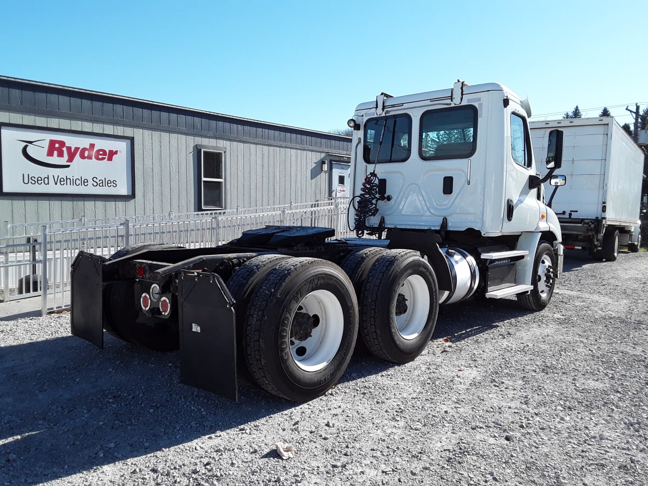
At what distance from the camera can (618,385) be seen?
4387 mm

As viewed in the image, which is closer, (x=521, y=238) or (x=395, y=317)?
(x=395, y=317)

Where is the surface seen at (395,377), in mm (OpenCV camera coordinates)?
(638, 1205, 4492)

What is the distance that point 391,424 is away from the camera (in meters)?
3.52

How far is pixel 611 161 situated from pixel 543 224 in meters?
7.53

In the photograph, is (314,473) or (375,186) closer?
(314,473)

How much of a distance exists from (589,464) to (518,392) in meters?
1.15

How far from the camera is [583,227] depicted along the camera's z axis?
13461 millimetres

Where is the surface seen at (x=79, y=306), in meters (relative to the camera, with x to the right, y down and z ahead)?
(-2.20, 0.57, 4.51)

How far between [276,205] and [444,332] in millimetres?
9417

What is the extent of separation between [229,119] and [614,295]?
32.4ft

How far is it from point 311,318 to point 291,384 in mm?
603

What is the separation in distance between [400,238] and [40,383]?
3.78 m

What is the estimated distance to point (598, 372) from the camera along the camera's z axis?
4.71 metres

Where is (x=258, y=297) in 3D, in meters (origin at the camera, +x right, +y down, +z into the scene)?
(-0.47, 0.39, 3.60)

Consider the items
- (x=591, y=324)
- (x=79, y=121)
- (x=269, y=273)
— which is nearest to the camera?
(x=269, y=273)

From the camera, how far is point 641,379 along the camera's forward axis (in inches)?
179

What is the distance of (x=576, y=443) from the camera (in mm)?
3289

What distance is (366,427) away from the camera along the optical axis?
136 inches

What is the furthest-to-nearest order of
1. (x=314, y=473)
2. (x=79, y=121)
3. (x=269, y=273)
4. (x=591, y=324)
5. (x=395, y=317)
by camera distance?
(x=79, y=121) > (x=591, y=324) > (x=395, y=317) > (x=269, y=273) > (x=314, y=473)

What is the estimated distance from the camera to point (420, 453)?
123 inches

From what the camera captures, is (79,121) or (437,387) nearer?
(437,387)

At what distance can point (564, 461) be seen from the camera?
10.00 feet
